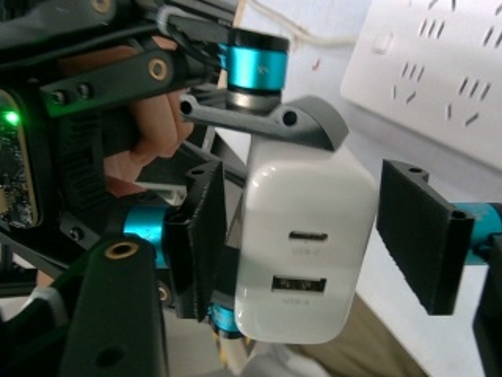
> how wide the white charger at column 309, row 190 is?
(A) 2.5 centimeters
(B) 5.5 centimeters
(A)
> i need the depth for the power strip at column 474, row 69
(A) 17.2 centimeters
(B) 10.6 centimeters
(A)
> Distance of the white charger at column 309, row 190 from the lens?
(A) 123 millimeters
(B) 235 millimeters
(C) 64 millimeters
(C)
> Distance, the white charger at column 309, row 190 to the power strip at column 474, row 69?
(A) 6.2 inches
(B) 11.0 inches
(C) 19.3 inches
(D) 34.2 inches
(A)
